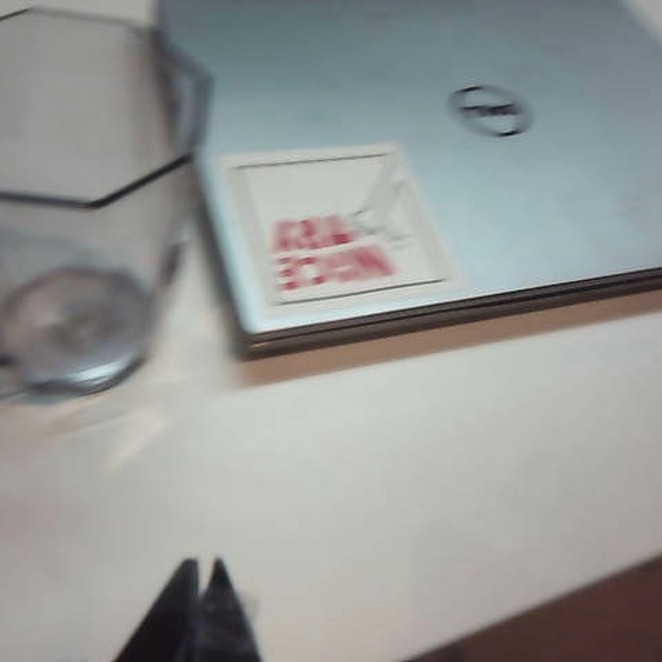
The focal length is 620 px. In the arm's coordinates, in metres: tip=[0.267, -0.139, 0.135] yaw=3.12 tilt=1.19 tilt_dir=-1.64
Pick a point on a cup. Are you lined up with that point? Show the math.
Cup: at (47, 207)
Spot straight below the gripper: below the picture
Error right in the picture ≈ -0.043 m
Error up in the picture ≈ 0.084 m
Picture right, in the arm's axes = (cos(yaw), sin(yaw)) = (cos(3.12), sin(3.12)) = (-1.000, 0.022)
Picture up, in the arm's axes = (-sin(yaw), cos(yaw)) = (-0.022, -1.000)
Move = error right × picture right + error up × picture up = -0.043 × (-1.000, 0.022) + 0.084 × (-0.022, -1.000) = (0.041, -0.085) m
Goal = tip + move = (0.267, -0.139) + (0.041, -0.085) = (0.308, -0.224) m
Distance to move = √(0.041² + (-0.085)²) = 0.094 m
Lined up (within 0.02 m)? 0.094 ≥ 0.02, so no
